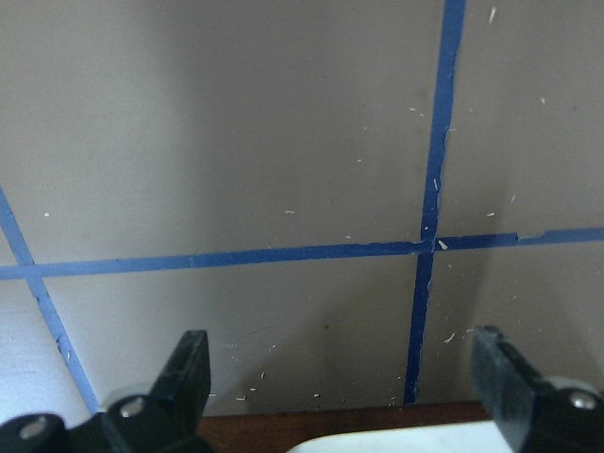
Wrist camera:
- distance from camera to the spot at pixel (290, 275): 272 millimeters
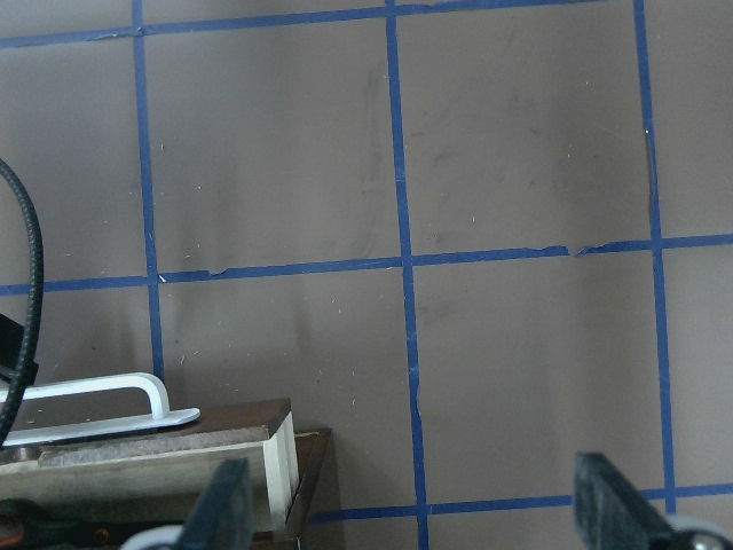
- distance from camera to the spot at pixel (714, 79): 503 millimeters
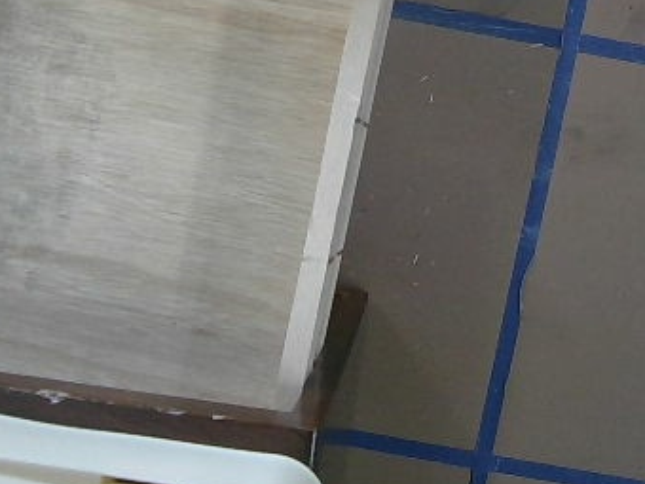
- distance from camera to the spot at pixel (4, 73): 370 millimeters
